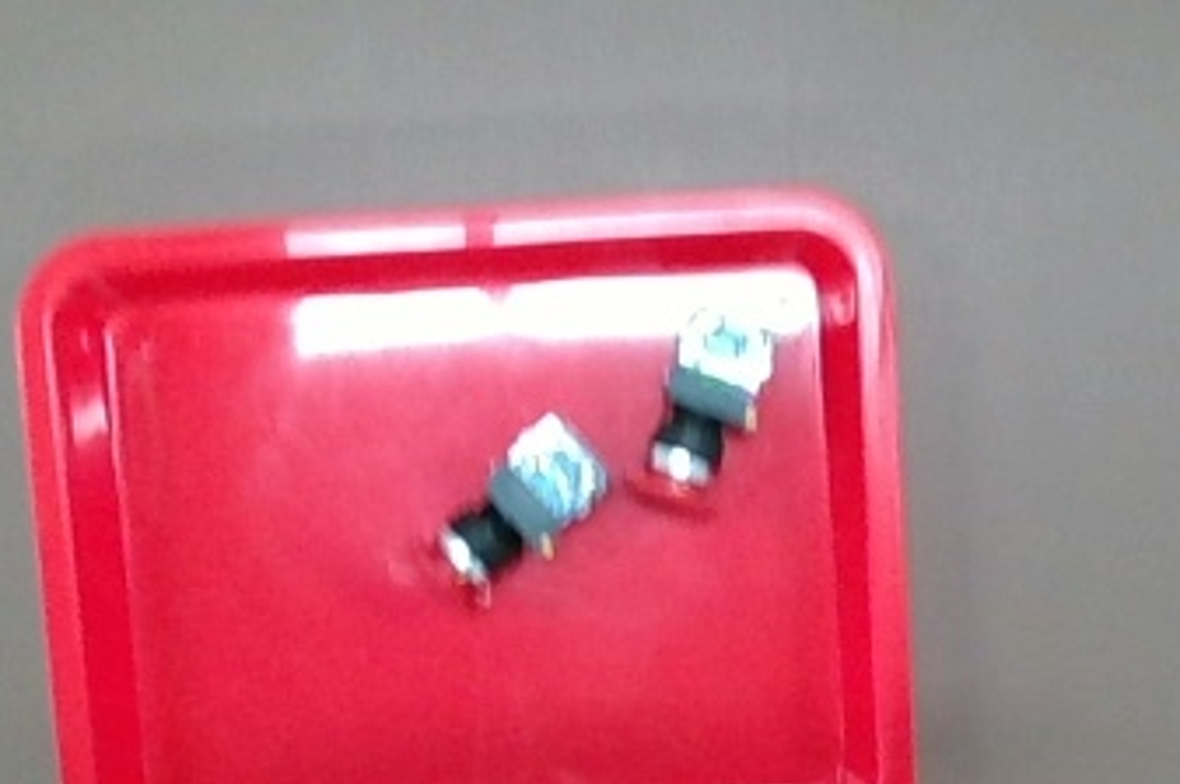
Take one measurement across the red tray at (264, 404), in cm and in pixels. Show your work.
Physical span ≈ 33.3 cm
Edge pixels: (42, 577), (902, 524)
Span in pixels = sqrt((902 - 42)^2 + (577 - 524)^2) = 862 px
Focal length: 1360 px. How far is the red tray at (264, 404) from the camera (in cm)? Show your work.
Depth = focal length * physical span / span in pixels = 1360 * 33.3 / 862 = 52.5 cm
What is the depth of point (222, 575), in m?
0.547
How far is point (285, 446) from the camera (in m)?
0.542
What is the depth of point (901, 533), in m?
0.551
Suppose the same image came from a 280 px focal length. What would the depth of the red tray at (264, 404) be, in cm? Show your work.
Depth = focal length * physical span / span in pixels = 280 * 33.3 / 862 = 10.8 cm
